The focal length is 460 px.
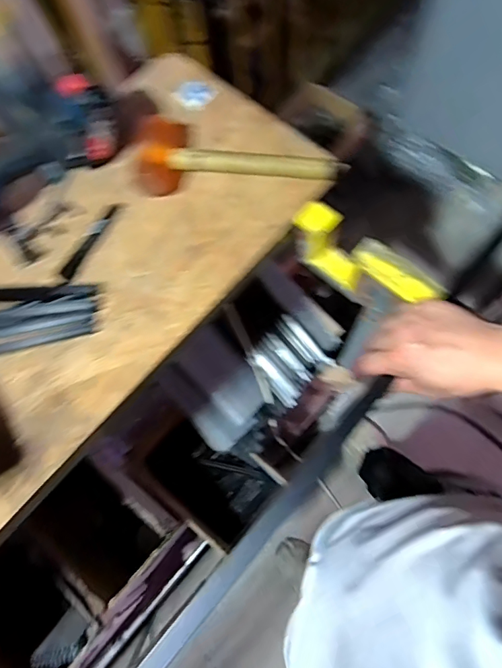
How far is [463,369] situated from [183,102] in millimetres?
589

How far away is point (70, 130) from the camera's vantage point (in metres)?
0.625

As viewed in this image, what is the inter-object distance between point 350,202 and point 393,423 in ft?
2.434

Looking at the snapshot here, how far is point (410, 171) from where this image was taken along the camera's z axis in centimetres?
170.4

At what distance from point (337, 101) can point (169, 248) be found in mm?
1179

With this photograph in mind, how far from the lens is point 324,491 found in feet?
4.659

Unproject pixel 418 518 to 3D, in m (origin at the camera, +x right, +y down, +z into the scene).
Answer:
(0.153, 0.168, 0.423)

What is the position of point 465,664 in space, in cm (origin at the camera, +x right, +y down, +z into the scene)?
(12.1, 18.7, 26.4)

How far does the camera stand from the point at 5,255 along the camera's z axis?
2.191 ft

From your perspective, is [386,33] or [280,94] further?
[386,33]

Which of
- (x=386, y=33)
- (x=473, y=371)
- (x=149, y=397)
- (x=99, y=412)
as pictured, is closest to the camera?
(x=473, y=371)

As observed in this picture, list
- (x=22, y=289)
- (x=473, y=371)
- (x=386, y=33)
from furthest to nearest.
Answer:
1. (x=386, y=33)
2. (x=22, y=289)
3. (x=473, y=371)

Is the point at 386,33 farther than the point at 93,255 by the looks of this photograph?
Yes

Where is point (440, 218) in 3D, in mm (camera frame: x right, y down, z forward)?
(685, -417, 1666)

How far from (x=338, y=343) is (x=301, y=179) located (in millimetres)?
482

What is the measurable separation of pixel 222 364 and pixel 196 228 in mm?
396

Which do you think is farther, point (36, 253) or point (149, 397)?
point (149, 397)

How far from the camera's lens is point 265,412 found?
101.9cm

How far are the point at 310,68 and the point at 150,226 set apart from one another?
4.202ft

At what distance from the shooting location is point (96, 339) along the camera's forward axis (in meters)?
0.646

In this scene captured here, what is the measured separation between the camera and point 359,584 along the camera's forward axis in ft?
1.241

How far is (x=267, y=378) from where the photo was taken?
40.26 inches

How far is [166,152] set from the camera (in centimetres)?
66.8
